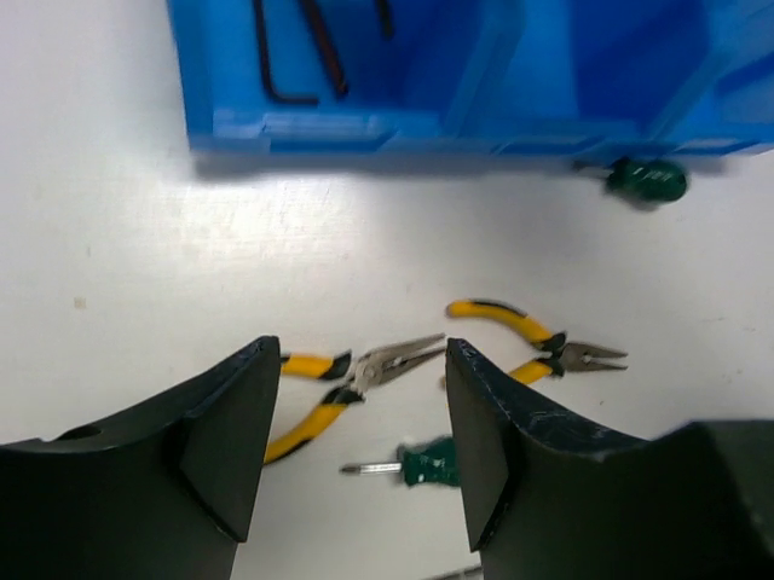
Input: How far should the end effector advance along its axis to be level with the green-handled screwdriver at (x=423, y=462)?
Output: 28 millimeters forward.
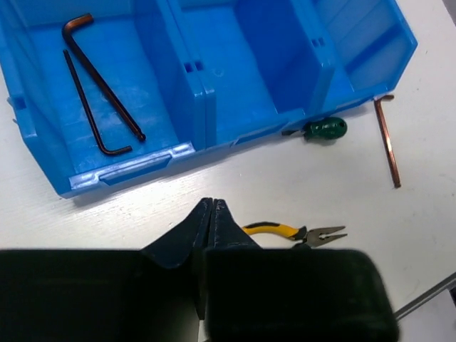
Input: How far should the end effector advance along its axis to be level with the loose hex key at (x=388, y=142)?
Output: 245 millimeters forward.
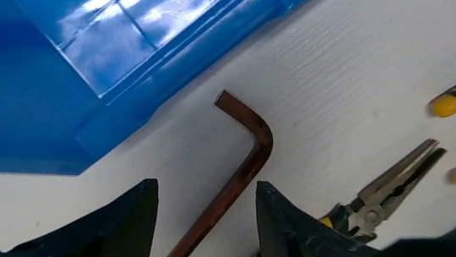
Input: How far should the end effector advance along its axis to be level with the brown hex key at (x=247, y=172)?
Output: 39 millimeters forward.
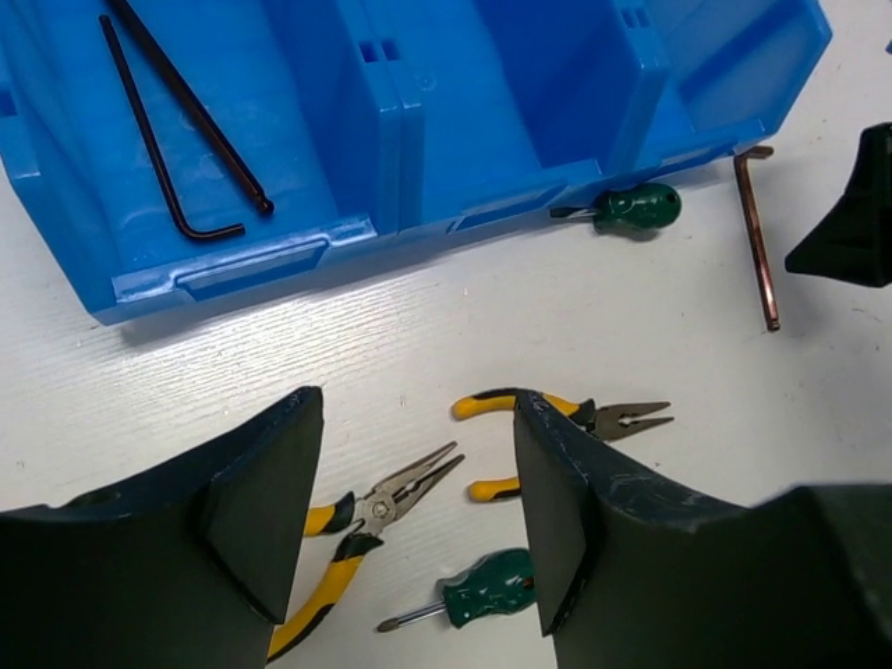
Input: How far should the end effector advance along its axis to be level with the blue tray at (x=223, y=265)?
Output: 110 millimeters forward.
